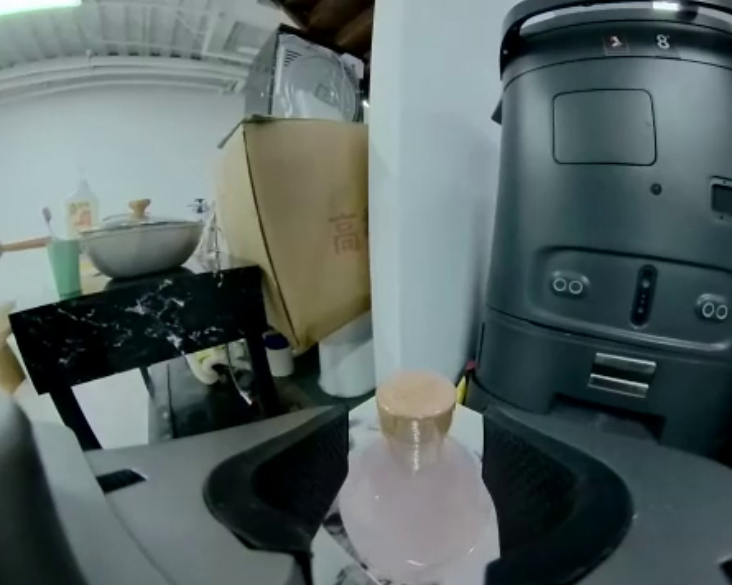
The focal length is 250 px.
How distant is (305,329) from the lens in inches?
22.12

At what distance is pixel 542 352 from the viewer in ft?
1.184

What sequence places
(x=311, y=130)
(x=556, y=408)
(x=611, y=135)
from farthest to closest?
1. (x=311, y=130)
2. (x=556, y=408)
3. (x=611, y=135)

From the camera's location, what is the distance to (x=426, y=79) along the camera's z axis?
0.434m

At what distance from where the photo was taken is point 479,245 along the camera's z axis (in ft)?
2.294

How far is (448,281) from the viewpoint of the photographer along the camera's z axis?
2.044ft

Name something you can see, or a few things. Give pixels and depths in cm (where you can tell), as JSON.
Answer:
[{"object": "dark grey machine", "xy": [635, 224], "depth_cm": 21.7}, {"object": "pale pink round bottle", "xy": [413, 513]}]

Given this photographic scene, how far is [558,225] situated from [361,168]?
42.4 cm

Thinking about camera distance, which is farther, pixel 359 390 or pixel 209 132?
pixel 209 132

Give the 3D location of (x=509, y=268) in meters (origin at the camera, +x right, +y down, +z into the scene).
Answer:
(0.266, -0.045, 0.414)

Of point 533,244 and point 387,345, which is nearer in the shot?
point 533,244

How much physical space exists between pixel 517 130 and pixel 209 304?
0.670 meters

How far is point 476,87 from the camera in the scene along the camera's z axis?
0.551 meters

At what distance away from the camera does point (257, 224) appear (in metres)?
0.463

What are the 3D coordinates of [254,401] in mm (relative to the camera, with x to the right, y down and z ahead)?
(-399, 376, 828)

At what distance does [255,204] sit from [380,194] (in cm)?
24.3

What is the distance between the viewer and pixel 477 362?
20.76 inches

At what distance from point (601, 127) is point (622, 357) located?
36.2cm
